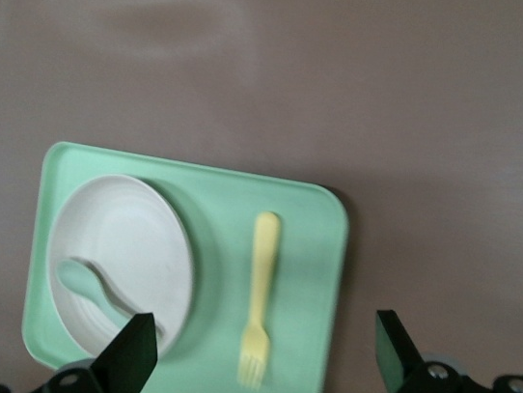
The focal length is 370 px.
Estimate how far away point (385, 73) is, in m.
0.312
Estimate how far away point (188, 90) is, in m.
0.387
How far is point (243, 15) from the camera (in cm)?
36.5
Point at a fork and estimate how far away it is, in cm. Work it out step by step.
Location: (261, 286)
Edges: (250, 386), (271, 212)
Apparent size = sqrt((271 - 250)^2 + (386 - 212)^2) = 175 px
True size ≈ 16.6 cm
Depth = focal length * true size / apparent size = 370 * 16.6 / 175 = 35.1 cm
